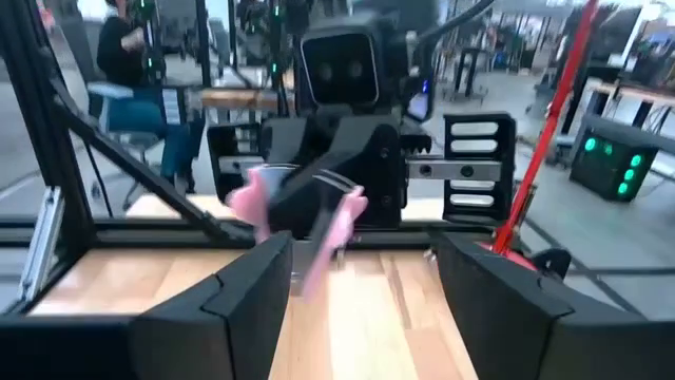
Which one is closer up, the point at 551,226 or the point at 625,65? The point at 551,226.
camera distance: the point at 663,219 less than the point at 189,213? no
What is the distance between the camera and the point at 621,264, in meters? 2.02 m from the camera.
Give the depth of the point at 402,257 relative to the camera. Give it in meters. Roughly 0.57 m.
What distance is the point at 600,227 from the camera at, in meters? About 2.39 m from the camera.
Give the 3D distance separating the point at 600,227 and the point at 621,264. Give it in meters. Approximately 0.44 m.
Determine the distance from the point at 189,213 to the point at 551,226. Give it in meters. approx 2.53 m
